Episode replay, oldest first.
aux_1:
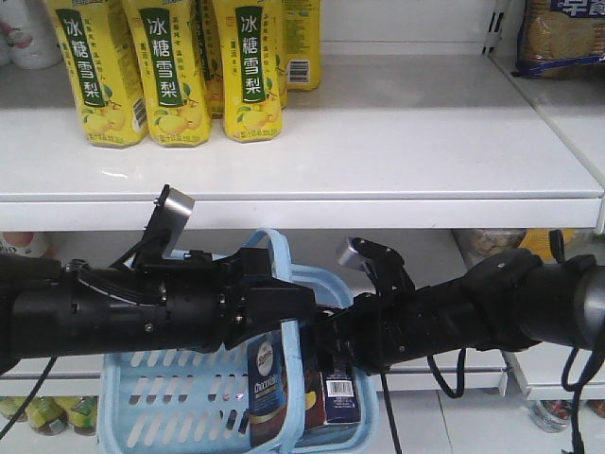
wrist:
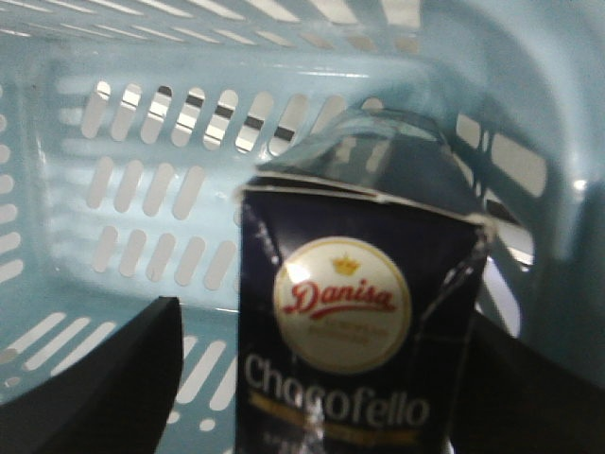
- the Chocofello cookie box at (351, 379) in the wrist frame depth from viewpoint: 0.078 meters
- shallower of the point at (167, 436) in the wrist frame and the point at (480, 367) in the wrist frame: the point at (480, 367) in the wrist frame
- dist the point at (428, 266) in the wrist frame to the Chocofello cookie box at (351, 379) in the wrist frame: 0.023 meters
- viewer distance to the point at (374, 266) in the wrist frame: 0.073 meters
